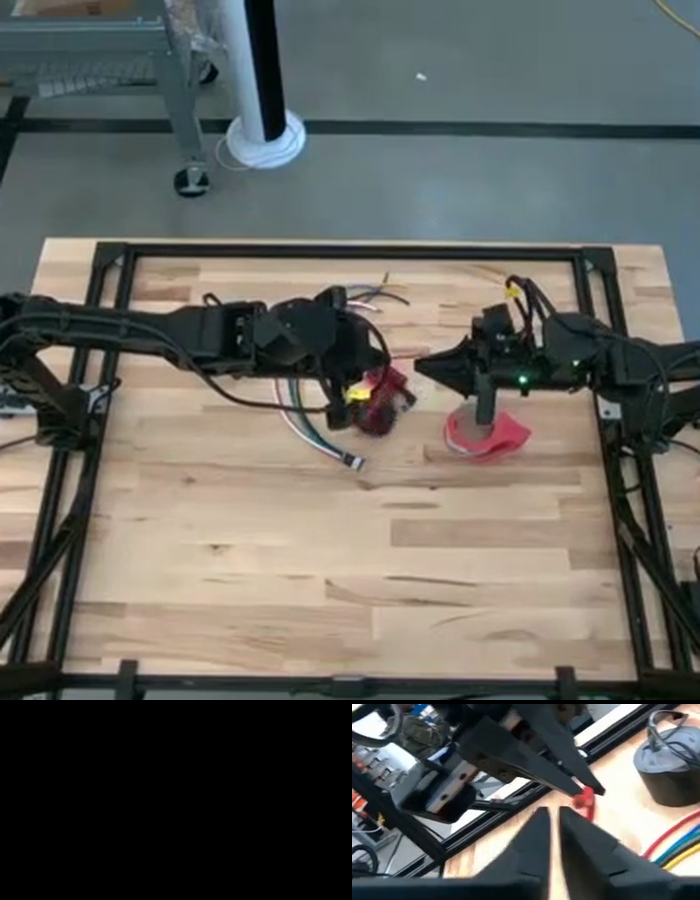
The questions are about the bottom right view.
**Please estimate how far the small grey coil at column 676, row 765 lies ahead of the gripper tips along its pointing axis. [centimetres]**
roughly 26.3 centimetres

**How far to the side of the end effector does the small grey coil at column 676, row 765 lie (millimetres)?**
193 millimetres right

